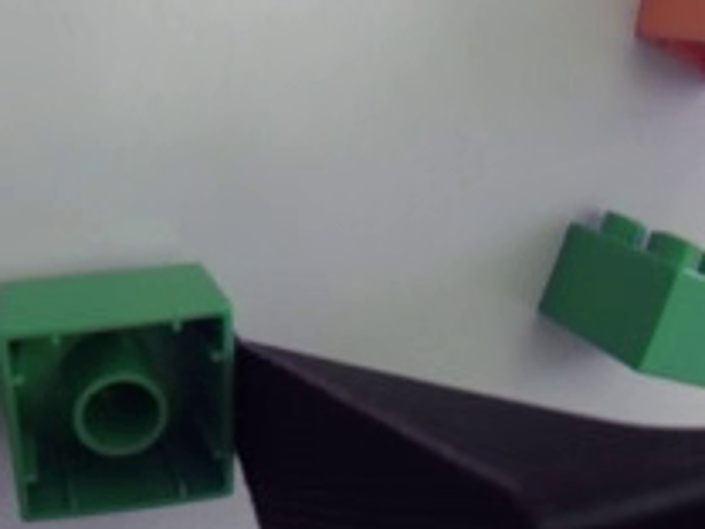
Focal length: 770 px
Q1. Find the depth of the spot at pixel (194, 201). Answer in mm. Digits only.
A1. 119

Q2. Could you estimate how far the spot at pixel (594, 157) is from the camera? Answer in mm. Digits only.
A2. 151

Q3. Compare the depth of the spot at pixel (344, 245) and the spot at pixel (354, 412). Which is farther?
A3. spot at pixel (344, 245)

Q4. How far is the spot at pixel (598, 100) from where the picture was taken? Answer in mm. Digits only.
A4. 148

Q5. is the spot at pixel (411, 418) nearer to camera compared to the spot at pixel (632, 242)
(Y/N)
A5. Y

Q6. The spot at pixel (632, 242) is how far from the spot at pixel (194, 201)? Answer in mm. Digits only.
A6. 84

